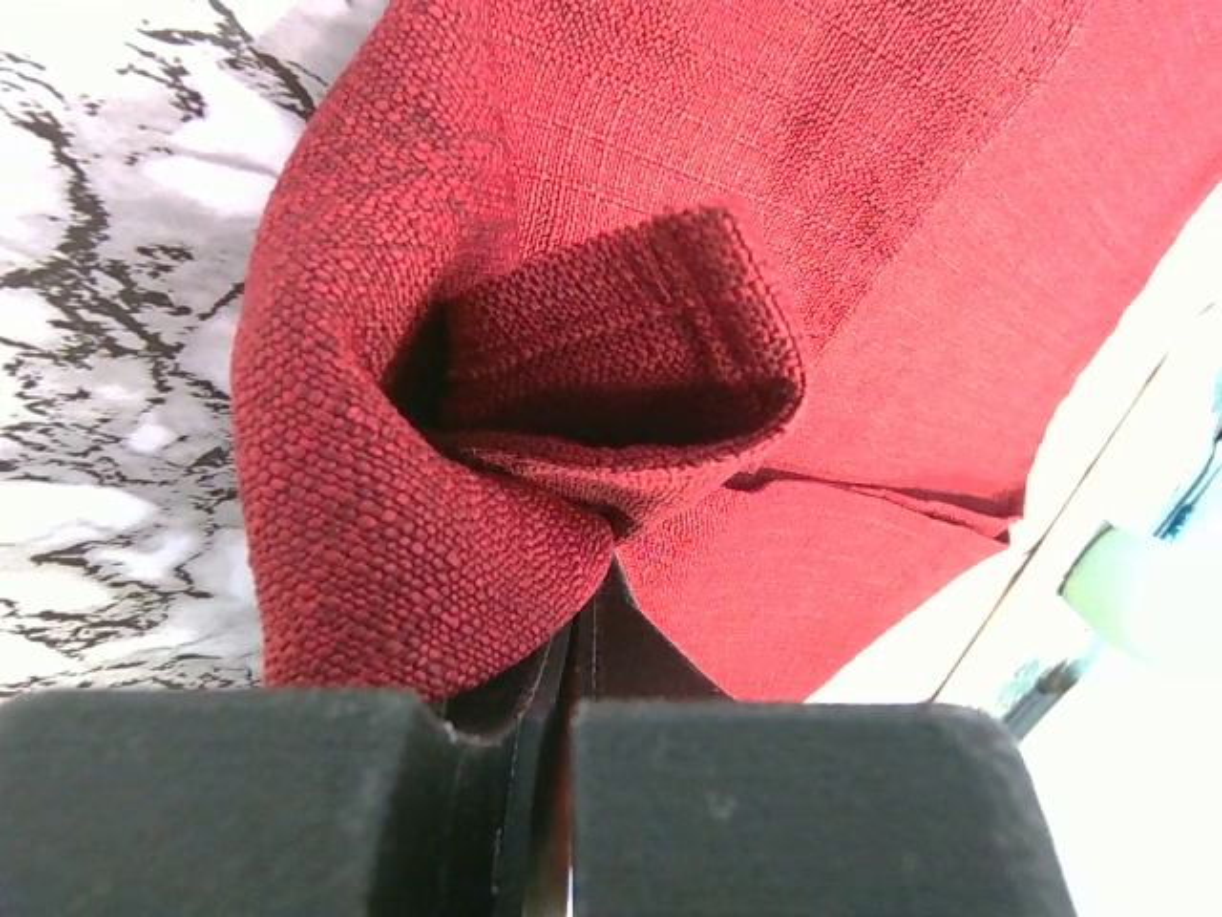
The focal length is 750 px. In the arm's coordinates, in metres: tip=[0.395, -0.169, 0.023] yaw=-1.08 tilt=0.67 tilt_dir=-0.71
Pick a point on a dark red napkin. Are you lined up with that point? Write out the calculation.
Dark red napkin: at (728, 295)
Going straight down, the gripper lands at: (566, 543)
Error right in the picture ≈ -0.004 m
Error up in the picture ≈ 0.071 m
Picture right, in the arm's axes = (cos(yaw), sin(yaw)) = (cos(-1.08), sin(-1.08)) = (0.471, -0.882)
Picture up, in the arm's axes = (-sin(yaw), cos(yaw)) = (0.882, 0.471)
Move = error right × picture right + error up × picture up = -0.004 × (0.471, -0.882) + 0.071 × (0.882, 0.471) = (0.061, 0.037) m
Target = tip + move = (0.395, -0.169) + (0.061, 0.037) = (0.456, -0.132) m
Length of the move = √(0.061² + 0.037²) = 0.071 m
Lined up (within 0.02 m)? 0.071 ≥ 0.02, so no
